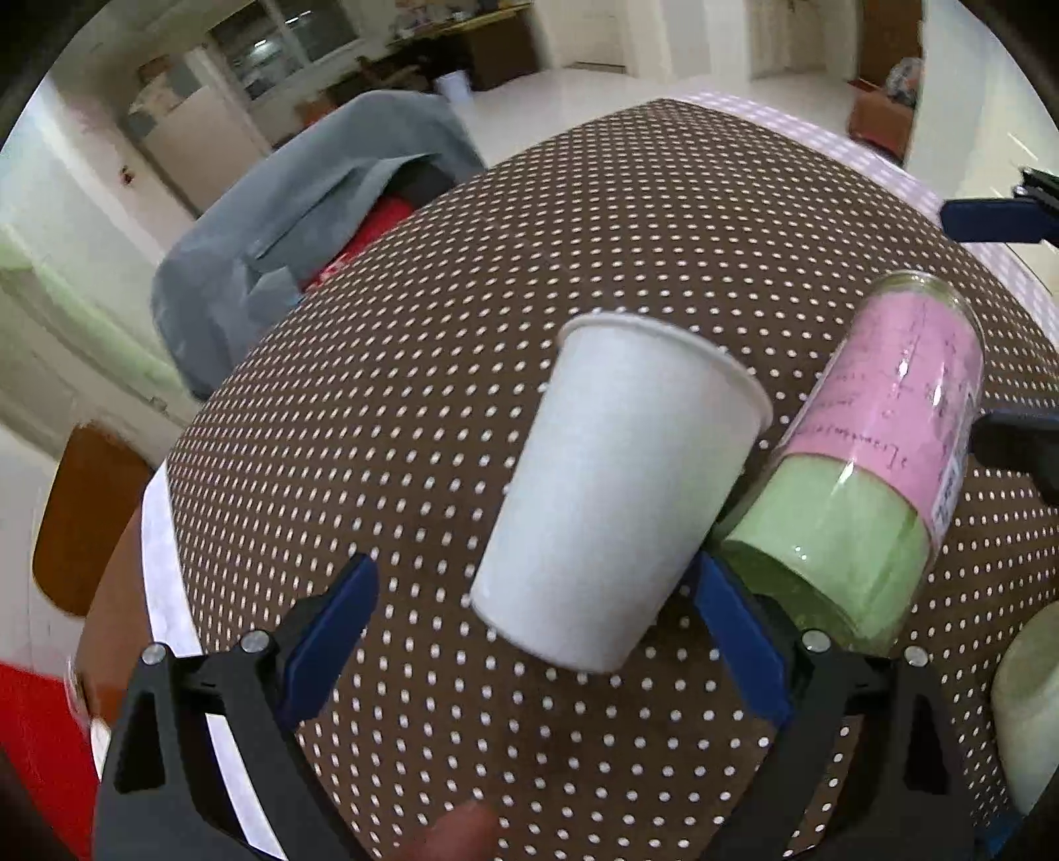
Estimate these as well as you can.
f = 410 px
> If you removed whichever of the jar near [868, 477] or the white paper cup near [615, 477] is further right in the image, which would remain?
The white paper cup
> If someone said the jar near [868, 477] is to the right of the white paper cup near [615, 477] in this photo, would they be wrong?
No
